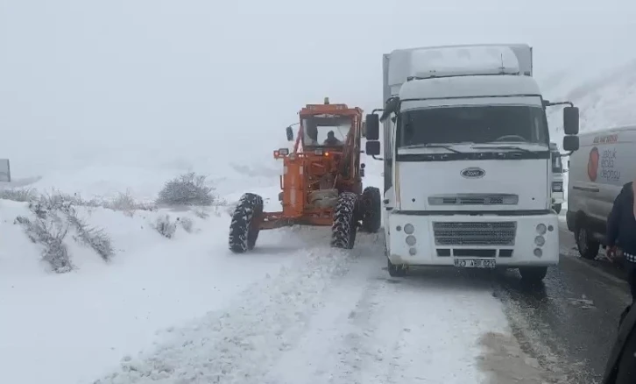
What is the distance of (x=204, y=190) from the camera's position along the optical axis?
2161cm

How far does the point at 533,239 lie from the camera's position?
8.91m

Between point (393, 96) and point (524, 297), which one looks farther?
point (393, 96)

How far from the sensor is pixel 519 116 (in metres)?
9.45

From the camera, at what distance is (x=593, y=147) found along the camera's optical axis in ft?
41.1

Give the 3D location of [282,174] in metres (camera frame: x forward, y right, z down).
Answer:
(12.60, -0.71, -0.34)

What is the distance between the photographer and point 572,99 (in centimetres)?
5006

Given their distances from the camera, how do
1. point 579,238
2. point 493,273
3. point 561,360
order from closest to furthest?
point 561,360 < point 493,273 < point 579,238

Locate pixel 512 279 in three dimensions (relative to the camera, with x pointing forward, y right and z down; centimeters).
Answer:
(1027, 316, 142)

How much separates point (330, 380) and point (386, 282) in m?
4.47

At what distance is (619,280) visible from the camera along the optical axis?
1009cm

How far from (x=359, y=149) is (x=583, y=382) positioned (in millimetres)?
9365

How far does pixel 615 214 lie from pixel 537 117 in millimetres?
3634

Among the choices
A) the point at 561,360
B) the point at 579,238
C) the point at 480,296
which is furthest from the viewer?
the point at 579,238

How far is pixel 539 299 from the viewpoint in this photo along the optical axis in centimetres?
861

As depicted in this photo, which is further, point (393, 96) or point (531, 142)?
point (393, 96)

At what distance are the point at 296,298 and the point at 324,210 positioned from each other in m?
4.79

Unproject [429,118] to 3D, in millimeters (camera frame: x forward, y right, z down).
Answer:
(9570, 1695, -1110)

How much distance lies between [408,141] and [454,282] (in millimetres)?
2331

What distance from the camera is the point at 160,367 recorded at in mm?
5316

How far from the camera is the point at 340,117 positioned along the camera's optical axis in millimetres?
14086

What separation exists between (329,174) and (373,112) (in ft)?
11.2

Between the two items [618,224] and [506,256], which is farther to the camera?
[506,256]
